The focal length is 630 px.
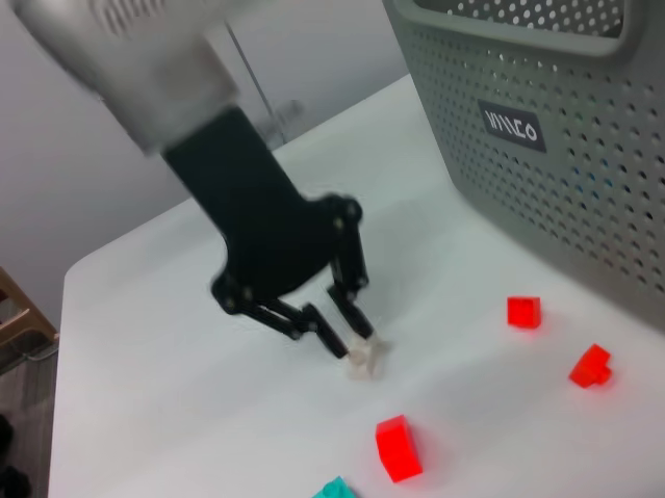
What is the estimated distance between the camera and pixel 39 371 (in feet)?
6.820

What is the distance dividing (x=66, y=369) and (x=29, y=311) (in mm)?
1723

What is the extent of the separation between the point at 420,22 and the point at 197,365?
279mm

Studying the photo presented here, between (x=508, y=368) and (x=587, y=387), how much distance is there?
0.042 m

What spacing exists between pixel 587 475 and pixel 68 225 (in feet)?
2.275

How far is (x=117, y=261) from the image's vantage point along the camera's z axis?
2.192 ft

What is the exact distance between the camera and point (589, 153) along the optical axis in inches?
10.89

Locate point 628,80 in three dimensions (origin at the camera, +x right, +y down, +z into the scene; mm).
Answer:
(107, -61, 230)

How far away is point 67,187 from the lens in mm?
771

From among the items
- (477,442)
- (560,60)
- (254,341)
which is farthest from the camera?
(254,341)

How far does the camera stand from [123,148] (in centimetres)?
76.3

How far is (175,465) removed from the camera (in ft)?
1.267

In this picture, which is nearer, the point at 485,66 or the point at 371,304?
the point at 485,66

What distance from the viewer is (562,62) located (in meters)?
0.256

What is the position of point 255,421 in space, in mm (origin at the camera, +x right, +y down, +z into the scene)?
(-47, 106, 387)

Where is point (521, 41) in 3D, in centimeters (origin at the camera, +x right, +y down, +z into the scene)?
(7.8, -8.5, 26.1)

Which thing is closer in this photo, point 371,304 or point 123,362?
point 371,304

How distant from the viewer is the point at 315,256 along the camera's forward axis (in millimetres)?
333

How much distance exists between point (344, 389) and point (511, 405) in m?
0.101

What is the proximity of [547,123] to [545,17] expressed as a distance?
24.5 centimetres

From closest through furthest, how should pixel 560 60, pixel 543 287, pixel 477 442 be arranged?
pixel 560 60 → pixel 477 442 → pixel 543 287

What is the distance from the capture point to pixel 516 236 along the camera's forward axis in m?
0.406

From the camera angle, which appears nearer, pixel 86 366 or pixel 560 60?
pixel 560 60
